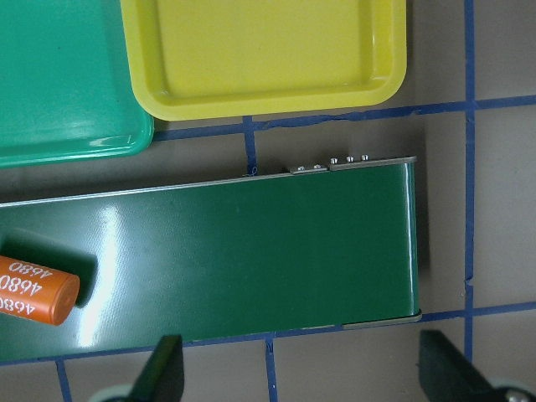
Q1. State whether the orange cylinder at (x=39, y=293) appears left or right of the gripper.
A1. Left, as far as I can tell.

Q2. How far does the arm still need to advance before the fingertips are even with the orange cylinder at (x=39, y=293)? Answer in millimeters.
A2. Approx. 176mm.

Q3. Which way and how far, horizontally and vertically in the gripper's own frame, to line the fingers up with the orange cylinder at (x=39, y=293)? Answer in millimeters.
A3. The gripper should go 214mm to the left and 43mm down.

